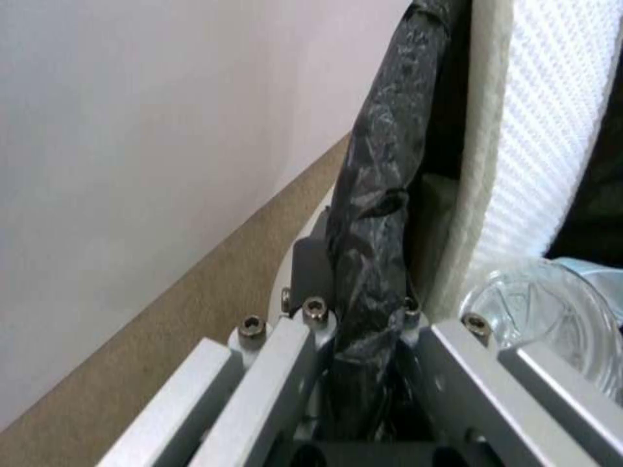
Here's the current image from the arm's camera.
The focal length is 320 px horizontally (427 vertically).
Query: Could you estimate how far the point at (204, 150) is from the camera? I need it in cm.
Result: The depth is 33.2 centimeters.
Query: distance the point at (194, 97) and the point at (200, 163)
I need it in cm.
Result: My estimate is 6.2 centimeters.
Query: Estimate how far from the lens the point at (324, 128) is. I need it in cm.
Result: That's 51.9 centimeters.
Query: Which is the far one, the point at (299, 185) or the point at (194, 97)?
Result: My answer is the point at (299, 185).
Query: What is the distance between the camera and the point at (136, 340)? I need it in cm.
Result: 37.1 centimeters or so.
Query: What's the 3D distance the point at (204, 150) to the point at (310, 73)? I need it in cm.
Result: I'd say 16.2 centimeters.
